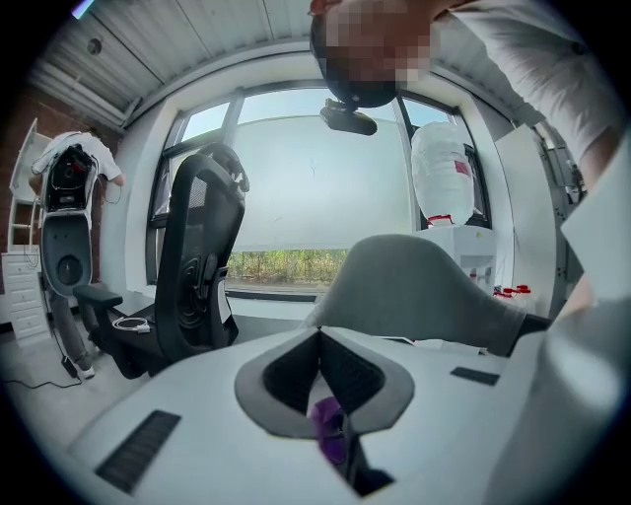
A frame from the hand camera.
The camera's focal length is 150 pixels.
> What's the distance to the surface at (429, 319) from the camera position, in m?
0.288 m
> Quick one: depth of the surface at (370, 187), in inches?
41.9 in
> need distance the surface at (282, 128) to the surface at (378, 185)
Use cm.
97.5 cm
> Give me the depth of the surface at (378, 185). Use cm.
106.1 cm
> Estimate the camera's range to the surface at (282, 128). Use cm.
107.2 cm
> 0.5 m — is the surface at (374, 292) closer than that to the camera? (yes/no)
yes
